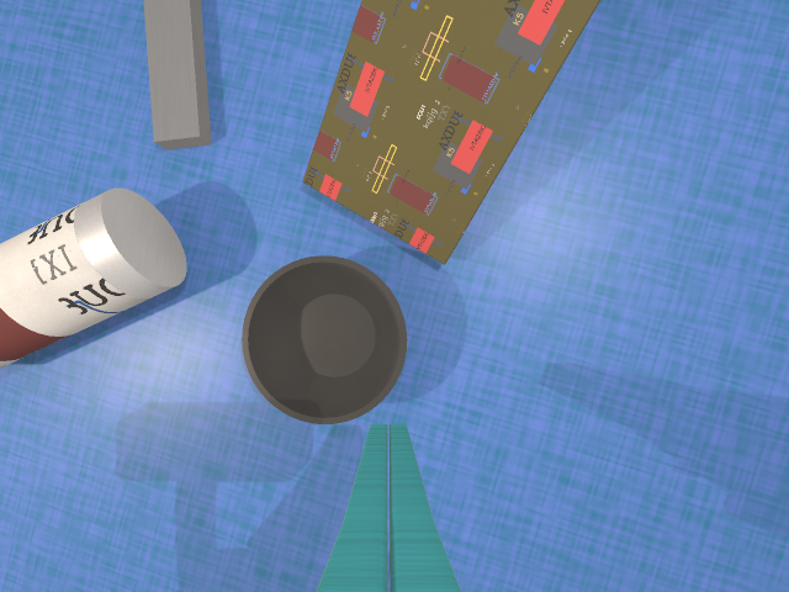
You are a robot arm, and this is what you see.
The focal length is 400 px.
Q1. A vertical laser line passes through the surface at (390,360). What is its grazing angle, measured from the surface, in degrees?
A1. 31

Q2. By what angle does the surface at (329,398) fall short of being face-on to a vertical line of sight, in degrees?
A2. 55

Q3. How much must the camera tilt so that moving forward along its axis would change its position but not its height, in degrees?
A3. 85

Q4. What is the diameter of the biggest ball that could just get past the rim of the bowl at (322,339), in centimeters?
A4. 7.8

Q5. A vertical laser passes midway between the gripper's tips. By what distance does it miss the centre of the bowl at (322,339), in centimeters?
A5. 4.8

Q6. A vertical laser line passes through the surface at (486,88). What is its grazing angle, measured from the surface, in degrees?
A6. 63

